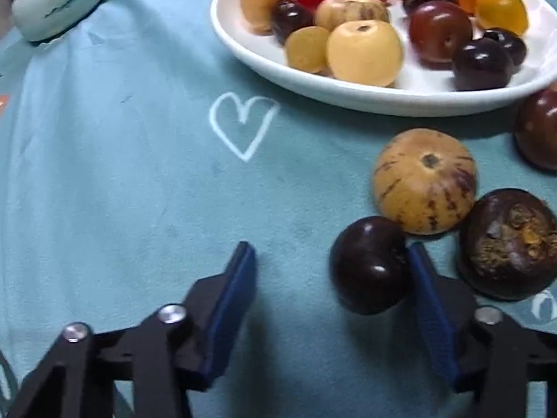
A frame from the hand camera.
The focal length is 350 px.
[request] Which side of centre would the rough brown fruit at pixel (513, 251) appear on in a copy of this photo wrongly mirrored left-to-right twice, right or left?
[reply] right
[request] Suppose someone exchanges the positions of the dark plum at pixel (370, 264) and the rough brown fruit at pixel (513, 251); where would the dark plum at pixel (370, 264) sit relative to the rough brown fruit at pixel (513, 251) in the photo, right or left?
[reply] right
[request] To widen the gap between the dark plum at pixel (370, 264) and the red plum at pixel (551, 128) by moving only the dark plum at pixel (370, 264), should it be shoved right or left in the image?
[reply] left
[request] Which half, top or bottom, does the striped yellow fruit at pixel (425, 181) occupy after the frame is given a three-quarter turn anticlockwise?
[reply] bottom
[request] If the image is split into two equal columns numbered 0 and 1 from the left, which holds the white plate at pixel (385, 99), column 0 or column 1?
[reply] column 1
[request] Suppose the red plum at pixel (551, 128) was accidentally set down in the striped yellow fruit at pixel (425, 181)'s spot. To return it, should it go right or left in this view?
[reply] right
